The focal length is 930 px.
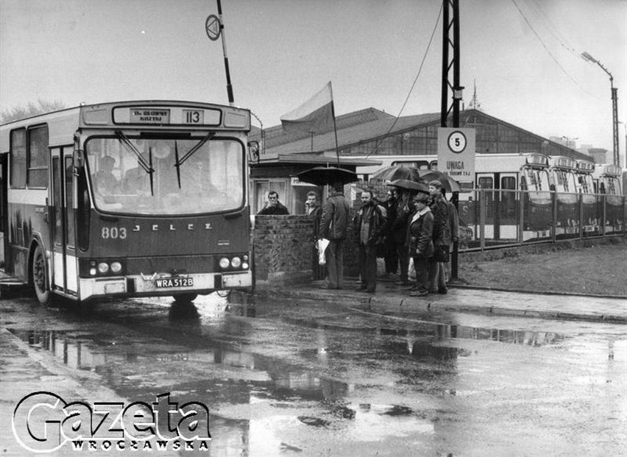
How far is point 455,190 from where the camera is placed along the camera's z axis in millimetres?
17844

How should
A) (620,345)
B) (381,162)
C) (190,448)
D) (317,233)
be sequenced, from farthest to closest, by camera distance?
(381,162) > (317,233) > (620,345) > (190,448)

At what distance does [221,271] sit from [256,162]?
1.67 meters

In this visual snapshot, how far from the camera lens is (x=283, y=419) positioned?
7223mm

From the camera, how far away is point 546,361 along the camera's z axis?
10.2 metres

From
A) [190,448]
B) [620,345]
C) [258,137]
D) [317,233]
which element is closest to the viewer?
[190,448]

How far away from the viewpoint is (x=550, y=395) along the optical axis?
8.33 meters

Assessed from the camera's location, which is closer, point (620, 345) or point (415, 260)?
point (620, 345)

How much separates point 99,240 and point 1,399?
4970mm

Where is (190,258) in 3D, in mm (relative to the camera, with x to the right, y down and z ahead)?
(-1725, 425, 13102)

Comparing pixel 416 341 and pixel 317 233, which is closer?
pixel 416 341

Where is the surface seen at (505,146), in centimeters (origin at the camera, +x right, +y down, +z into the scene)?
(1224, -524, 5922)

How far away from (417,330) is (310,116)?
32.7 feet

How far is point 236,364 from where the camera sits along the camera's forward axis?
9633 millimetres

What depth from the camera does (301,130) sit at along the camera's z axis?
2222 cm

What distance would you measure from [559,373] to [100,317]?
22.5 ft

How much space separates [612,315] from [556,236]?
40.8 ft

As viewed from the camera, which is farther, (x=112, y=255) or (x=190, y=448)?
(x=112, y=255)

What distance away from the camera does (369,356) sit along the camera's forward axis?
10.3 metres

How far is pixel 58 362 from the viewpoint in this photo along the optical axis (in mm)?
9719

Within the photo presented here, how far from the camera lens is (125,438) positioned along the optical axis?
6.54 m

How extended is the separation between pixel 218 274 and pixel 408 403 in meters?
5.89

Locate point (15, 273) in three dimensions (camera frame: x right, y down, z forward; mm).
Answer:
(-5102, 769, 15953)
